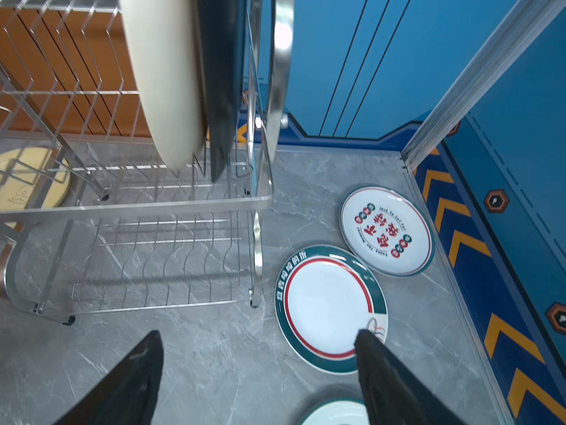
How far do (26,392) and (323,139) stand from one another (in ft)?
2.395

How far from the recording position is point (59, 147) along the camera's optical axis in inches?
13.56

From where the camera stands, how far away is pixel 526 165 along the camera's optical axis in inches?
17.92

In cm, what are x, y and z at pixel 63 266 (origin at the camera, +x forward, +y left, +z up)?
(40.1, 40.5, -9.3)

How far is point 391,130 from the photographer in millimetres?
652

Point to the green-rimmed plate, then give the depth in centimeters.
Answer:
(324, 305), 45.1 centimeters

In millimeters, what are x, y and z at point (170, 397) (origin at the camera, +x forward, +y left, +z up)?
(349, 171, -260)

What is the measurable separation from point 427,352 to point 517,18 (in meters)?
0.556

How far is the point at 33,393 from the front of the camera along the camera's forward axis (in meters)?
0.318

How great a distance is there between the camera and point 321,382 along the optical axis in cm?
39.9

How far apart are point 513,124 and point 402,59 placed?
22.7 cm

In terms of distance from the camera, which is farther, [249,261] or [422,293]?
[422,293]

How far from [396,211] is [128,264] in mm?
574

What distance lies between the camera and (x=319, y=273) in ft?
1.554

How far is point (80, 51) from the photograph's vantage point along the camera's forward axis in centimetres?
41.6

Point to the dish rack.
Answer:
(103,208)

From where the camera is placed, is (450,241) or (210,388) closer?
(210,388)

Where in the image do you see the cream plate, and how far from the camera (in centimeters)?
(166, 84), 11.8 centimeters

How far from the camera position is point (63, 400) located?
1.058 ft

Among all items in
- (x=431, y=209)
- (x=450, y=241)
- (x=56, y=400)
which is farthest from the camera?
(x=431, y=209)
